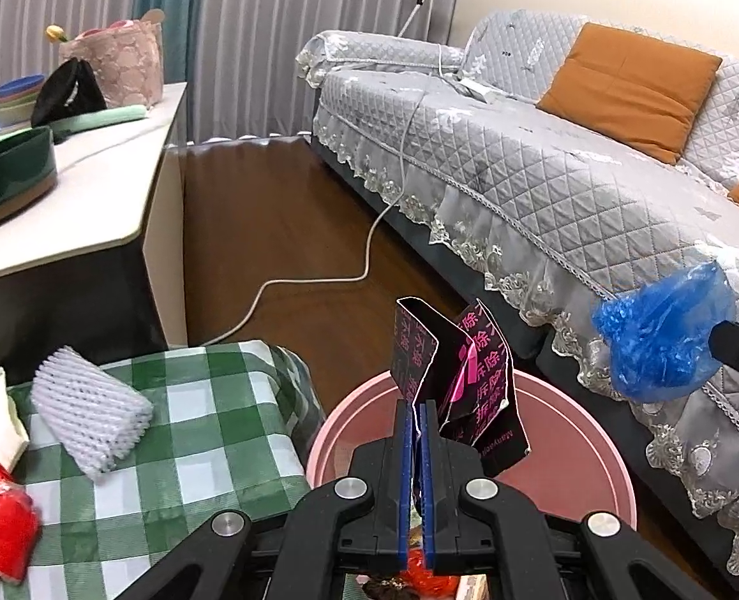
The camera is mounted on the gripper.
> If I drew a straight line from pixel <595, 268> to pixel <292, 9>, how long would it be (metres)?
1.916 m
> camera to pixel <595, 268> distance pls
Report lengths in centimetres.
47.1 cm
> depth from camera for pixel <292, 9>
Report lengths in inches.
60.9 in
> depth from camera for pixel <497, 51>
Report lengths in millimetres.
1357 mm
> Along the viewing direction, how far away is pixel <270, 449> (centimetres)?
21.5 cm
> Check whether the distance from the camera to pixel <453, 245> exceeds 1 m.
no
